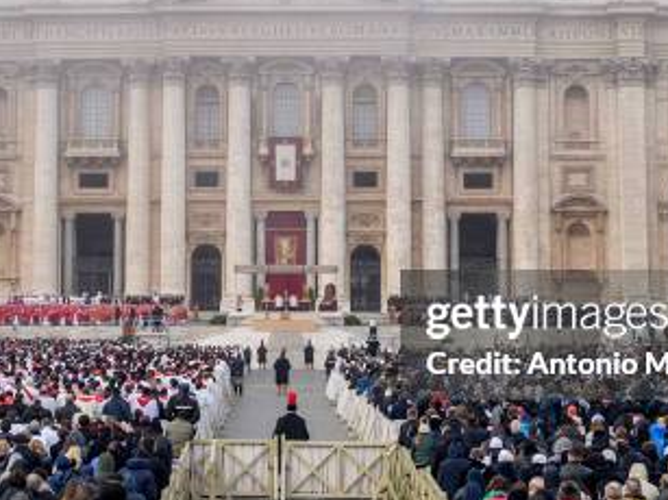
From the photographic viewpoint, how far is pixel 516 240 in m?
78.1

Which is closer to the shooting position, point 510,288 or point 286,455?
point 286,455

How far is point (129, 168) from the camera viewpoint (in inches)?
3077

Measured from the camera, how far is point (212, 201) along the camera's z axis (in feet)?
257

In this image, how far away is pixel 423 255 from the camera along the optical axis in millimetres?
77793

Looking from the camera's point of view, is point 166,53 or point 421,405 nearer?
point 421,405

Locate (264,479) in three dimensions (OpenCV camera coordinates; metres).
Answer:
(-1.20, 3.92, 23.47)

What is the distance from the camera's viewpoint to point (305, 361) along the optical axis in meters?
54.5

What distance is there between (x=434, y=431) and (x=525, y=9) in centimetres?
6072

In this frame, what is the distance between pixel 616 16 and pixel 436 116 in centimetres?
1199

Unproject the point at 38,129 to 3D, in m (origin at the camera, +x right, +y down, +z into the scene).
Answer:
(-17.07, -6.95, 77.78)

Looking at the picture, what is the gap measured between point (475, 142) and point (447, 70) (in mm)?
4487

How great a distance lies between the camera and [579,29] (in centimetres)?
7955

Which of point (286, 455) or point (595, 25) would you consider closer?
point (286, 455)

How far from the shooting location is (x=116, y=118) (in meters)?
79.0

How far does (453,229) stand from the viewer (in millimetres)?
79110

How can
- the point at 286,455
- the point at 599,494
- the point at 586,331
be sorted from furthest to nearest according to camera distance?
1. the point at 586,331
2. the point at 286,455
3. the point at 599,494

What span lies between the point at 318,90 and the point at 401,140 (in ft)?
18.2

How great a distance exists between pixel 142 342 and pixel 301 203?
23736 mm

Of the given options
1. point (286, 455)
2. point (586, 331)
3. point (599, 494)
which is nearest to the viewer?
point (599, 494)

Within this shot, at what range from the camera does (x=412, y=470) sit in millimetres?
19947

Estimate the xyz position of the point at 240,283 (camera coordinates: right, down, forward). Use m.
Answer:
(-5.25, 1.89, 76.34)

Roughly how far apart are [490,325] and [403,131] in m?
41.2
